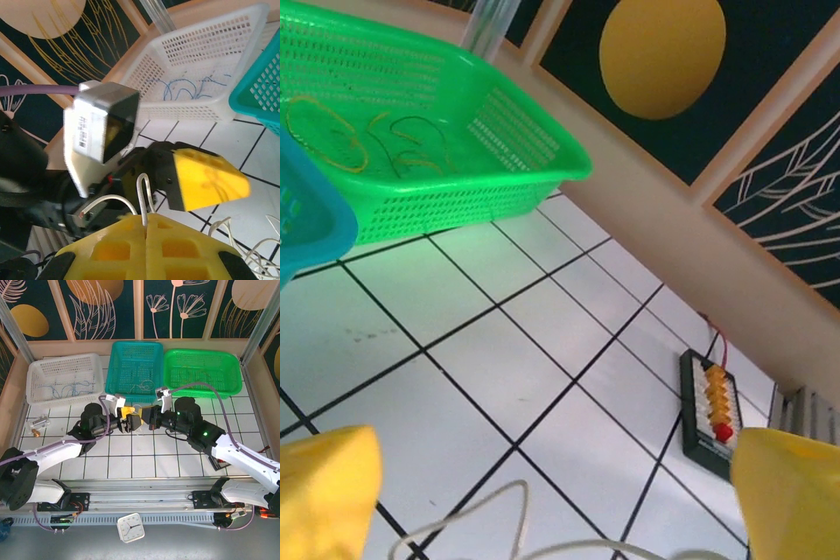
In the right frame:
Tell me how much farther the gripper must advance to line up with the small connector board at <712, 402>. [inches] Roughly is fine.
Roughly 12in

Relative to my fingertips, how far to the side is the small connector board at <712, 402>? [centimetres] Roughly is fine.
17cm to the right

